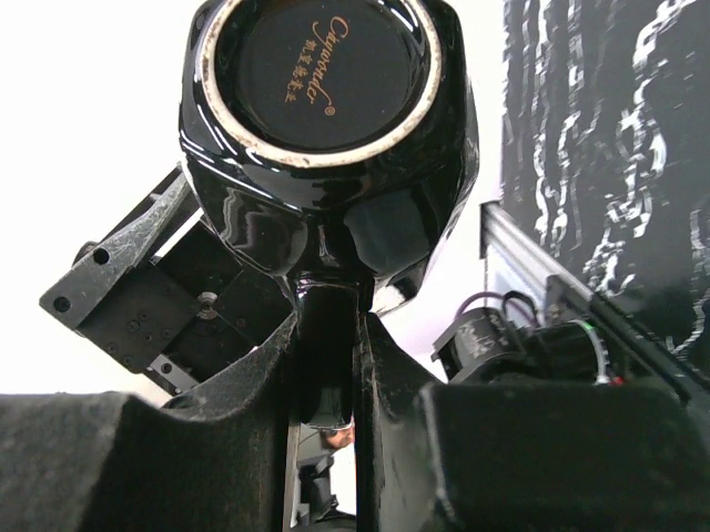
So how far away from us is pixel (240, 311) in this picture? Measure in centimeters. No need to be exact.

25

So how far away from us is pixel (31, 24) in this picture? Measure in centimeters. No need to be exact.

50

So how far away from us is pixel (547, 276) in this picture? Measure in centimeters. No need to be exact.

49

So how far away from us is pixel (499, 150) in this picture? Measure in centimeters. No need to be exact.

59

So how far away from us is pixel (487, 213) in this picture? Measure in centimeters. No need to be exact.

67

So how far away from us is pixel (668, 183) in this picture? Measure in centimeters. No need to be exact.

30

